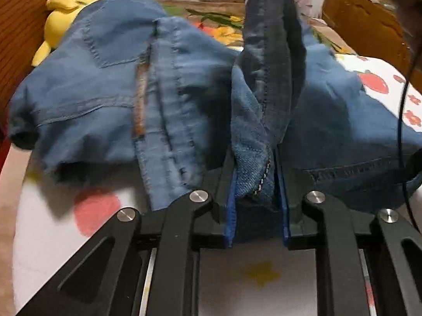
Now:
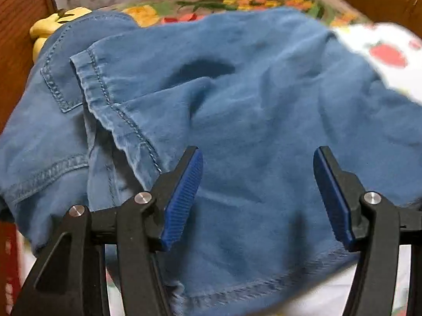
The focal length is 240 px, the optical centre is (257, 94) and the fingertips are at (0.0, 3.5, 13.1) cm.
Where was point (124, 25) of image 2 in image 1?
[158, 12]
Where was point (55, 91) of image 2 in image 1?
[92, 49]
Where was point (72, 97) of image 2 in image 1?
[110, 57]
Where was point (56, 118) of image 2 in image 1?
[93, 69]
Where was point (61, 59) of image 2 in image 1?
[100, 25]
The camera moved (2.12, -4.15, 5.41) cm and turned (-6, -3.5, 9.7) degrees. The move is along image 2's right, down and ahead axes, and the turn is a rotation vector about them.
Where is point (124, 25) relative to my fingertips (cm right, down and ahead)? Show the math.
Match in image 1: (158, 12)
Lens distortion: too large to triangulate
Depth ≈ 25.4 cm
Right of the camera ≈ -16.3 cm
Down from the camera ≈ -8.4 cm
From the fingertips = (right, down, depth) - fingertips = (-16.3, -8.4, 25.4) - (0.0, 3.5, 13.1) = (-16.3, -11.9, 12.3) cm
Between the fingers? no
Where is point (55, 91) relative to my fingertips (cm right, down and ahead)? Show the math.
Match in image 1: (92, 49)
Lens distortion: too large to triangulate
Depth ≈ 18.1 cm
Right of the camera ≈ -20.8 cm
Down from the camera ≈ -0.3 cm
From the fingertips = (right, down, depth) - fingertips = (-20.8, -0.3, 18.1) - (0.0, 3.5, 13.1) = (-20.8, -3.8, 5.0) cm
Between the fingers? no
